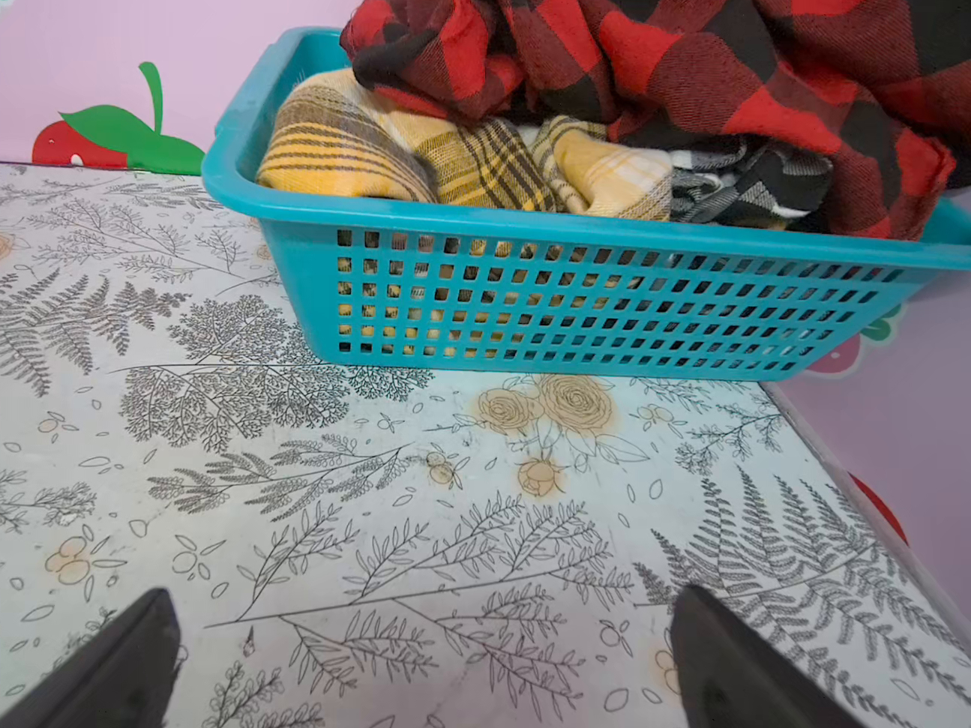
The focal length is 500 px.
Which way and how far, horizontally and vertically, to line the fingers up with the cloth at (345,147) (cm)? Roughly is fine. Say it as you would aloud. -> left: three centimetres, up: six centimetres
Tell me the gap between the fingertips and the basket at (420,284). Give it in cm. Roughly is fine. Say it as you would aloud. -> fourteen centimetres
